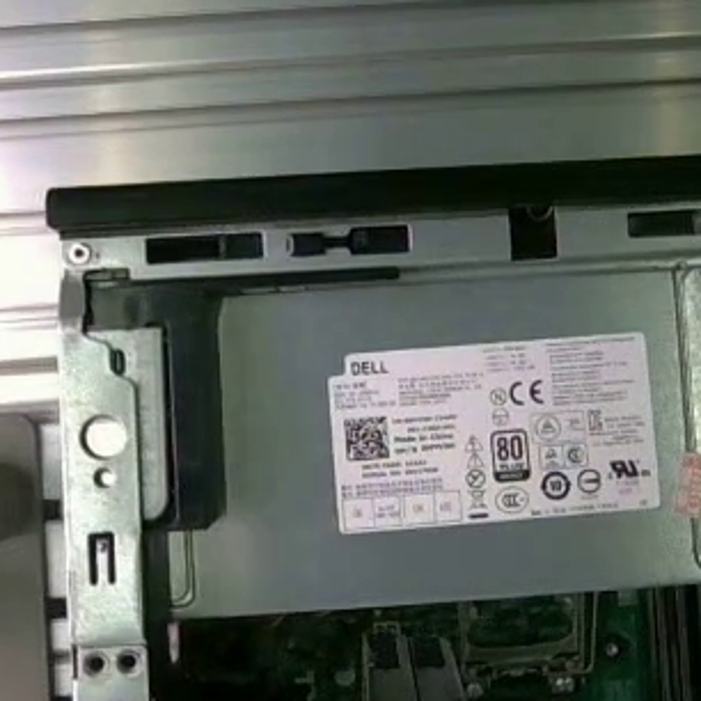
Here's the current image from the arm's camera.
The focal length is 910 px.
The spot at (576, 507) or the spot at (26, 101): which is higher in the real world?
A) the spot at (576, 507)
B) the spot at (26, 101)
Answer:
A
